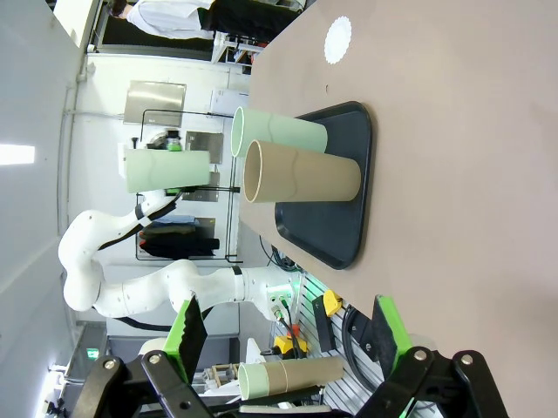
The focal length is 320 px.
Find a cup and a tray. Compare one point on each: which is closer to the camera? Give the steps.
Cup: at (264, 126), depth ~ 49.2 cm
Tray: at (324, 228), depth ~ 55.1 cm
Compare the depths: 49.2 < 55.1
Closer: cup
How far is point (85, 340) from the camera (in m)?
3.925
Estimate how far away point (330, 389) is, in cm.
75.7
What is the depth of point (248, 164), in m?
0.457
